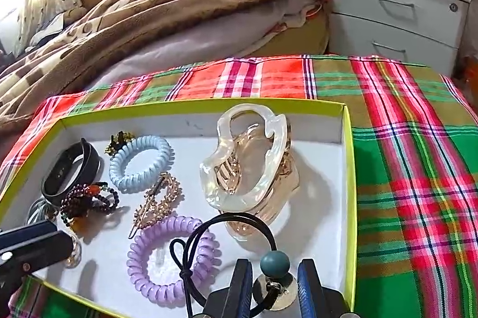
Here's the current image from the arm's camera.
Distance from camera: which is greater, the lilac spiral hair coil at 174,224 or the teal bead at 275,263?
Options: the lilac spiral hair coil | the teal bead
the lilac spiral hair coil
Camera distance of the plaid cloth at 452,255?
Options: 8 cm | 13 cm | 23 cm
13 cm
What is the distance between the teal bead at 275,263 and the plaid cloth at 452,255, measured point to point?
Options: 10 cm | 18 cm
10 cm
